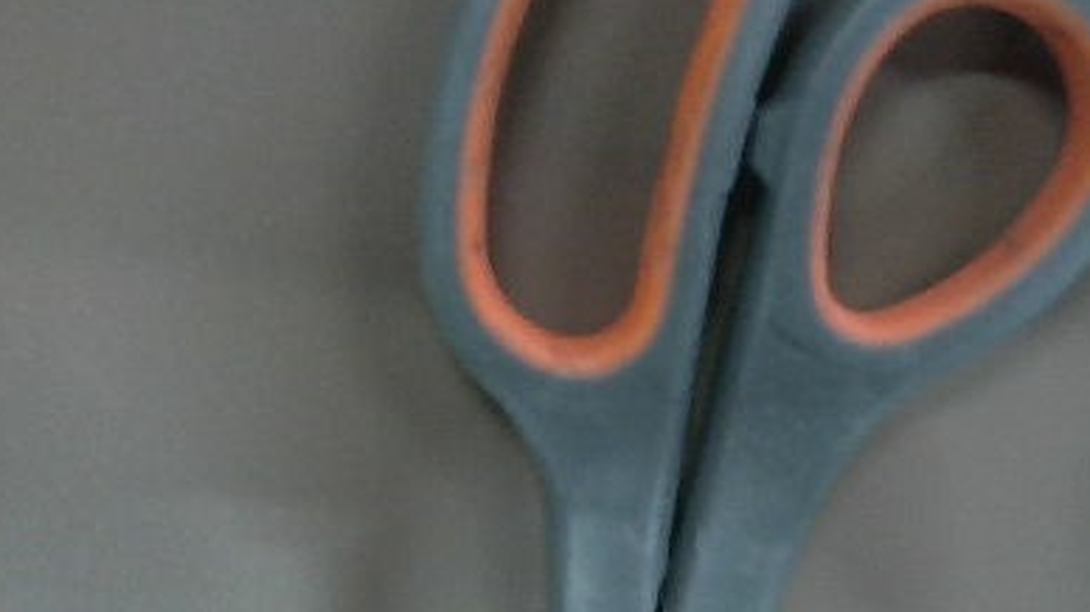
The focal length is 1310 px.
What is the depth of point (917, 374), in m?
0.148
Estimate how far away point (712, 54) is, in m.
0.144
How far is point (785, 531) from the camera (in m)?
0.150
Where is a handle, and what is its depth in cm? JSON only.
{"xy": [599, 402], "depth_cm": 14.5}
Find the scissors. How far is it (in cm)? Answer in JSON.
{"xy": [675, 548], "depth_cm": 15.3}
